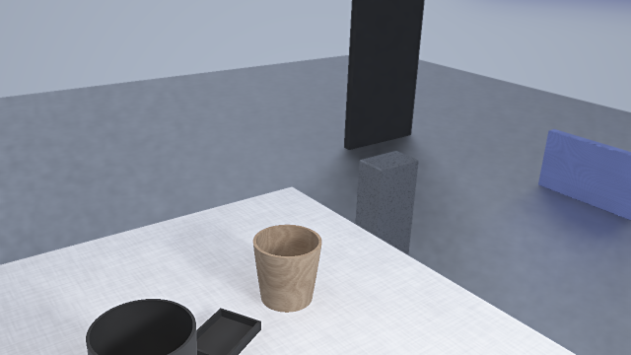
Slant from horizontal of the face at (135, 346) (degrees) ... 86 deg
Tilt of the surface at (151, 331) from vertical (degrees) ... 2 deg
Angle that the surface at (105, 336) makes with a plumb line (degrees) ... 1 deg
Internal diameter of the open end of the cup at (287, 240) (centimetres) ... 6.6 cm
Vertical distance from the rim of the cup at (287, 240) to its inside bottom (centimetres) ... 6.4 cm
